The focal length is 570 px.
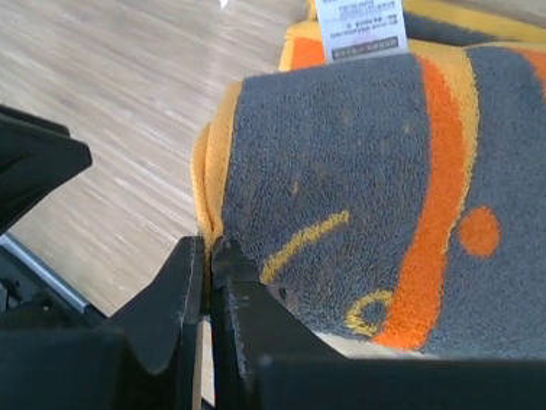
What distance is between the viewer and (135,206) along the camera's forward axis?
1.343 feet

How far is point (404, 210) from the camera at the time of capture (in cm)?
17.7

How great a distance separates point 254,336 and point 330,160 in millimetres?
92

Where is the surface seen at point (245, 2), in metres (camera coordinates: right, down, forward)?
(-0.016, -0.117, 0.322)

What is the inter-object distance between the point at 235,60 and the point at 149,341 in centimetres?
27.6

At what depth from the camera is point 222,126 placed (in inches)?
6.39

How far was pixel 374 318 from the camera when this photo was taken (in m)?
0.171

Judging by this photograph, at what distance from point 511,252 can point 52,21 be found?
36.7 cm

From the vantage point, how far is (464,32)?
26.2 cm

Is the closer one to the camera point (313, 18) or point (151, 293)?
point (151, 293)

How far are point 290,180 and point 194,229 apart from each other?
0.230m

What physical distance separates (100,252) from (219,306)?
0.368m

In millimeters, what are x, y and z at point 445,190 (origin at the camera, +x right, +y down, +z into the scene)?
(54, -5, 184)

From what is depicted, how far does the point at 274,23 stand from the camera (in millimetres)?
316

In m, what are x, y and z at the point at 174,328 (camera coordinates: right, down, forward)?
(-0.015, 0.019, 0.086)

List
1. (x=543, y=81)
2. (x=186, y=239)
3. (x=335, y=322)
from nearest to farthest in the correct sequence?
(x=186, y=239) < (x=335, y=322) < (x=543, y=81)

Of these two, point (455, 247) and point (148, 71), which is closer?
point (455, 247)

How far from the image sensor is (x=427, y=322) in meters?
0.179

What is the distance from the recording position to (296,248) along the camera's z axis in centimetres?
16.1

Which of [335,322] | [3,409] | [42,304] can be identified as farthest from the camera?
[42,304]

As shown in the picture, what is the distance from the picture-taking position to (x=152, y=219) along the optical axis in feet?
1.321

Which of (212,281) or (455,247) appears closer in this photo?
(212,281)

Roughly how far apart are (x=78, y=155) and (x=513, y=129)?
0.195m
